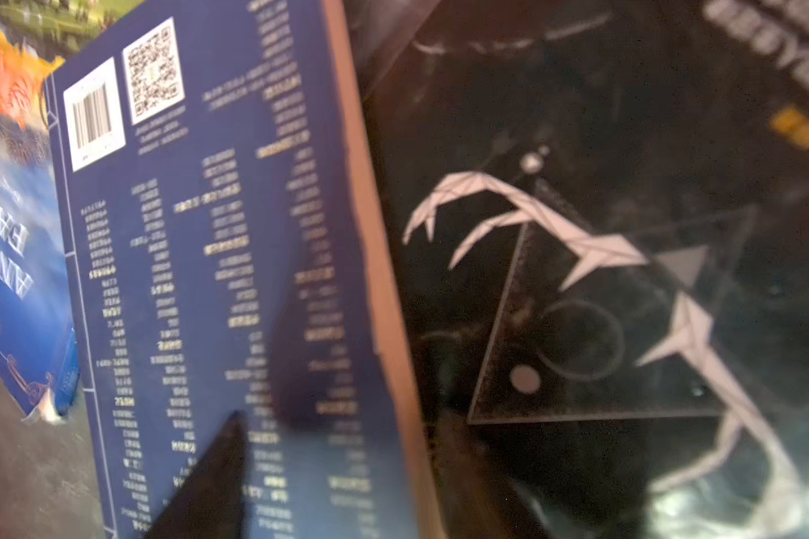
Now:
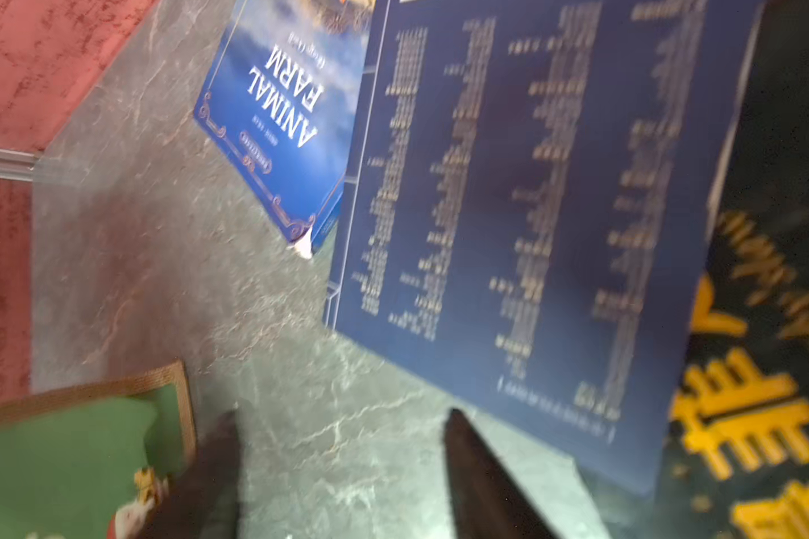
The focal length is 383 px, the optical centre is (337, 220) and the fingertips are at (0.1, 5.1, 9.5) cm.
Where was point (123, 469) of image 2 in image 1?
out of view
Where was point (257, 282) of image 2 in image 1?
[26, 449]
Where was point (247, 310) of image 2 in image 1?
[23, 485]
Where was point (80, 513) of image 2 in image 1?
out of view
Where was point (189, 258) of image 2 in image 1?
out of view
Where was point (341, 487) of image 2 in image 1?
out of view
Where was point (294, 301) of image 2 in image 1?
[64, 467]
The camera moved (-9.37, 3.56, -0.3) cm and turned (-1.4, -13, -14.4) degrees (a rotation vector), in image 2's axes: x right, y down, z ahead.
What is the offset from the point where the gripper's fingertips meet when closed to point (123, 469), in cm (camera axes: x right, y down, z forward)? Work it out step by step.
In image 1: out of view, so can't triangulate
Depth ≈ 24.9 cm
Right of the camera ≈ -13.9 cm
Down from the camera ≈ 15.1 cm
Offset = (right, down, depth) − fingertips = (-13.9, 15.1, 24.9) − (0.1, 5.1, 9.5) = (-14.0, 10.0, 15.4) cm
Between the fingers? no
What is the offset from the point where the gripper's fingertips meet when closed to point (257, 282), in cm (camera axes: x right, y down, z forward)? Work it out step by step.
In image 1: (26, 449)
Lens distortion: small
With the camera's turn undone = (26, 449) rotated by (1.4, 13, 14.4) degrees = (115, 343)
Shift in x = 115 − 257 = -142 px
Pixels from centre = 115 − 337 = -222 px
Depth = (focal length × move right − pixels from centre × move ahead) / shift = (383 × (-9.37) − (-222) × (-0.3)) / (-142) = (-3588.71 − 66.6) / (-142) = -3655.31 / (-142) = 25.7 cm
Right of the camera ≈ -5.4 cm
Down from the camera ≈ 3.9 cm
Offset = (right, down, depth) − fingertips = (-5.4, 3.9, 25.7) − (0.1, 5.1, 9.5) = (-5.5, -1.2, 16.2) cm
Between the fingers? no
